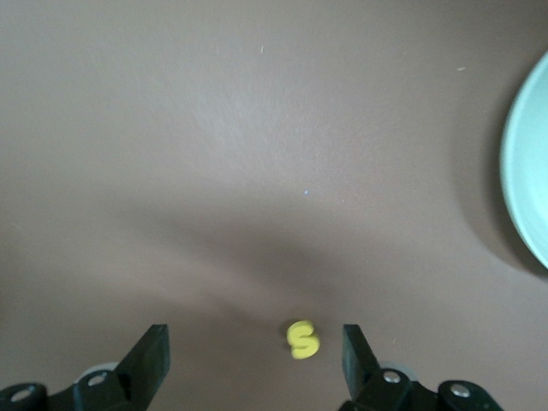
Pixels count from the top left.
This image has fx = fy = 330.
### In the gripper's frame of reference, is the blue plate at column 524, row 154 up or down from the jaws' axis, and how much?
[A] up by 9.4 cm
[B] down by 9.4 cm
A

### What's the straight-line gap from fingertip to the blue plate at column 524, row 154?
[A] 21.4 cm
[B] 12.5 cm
A

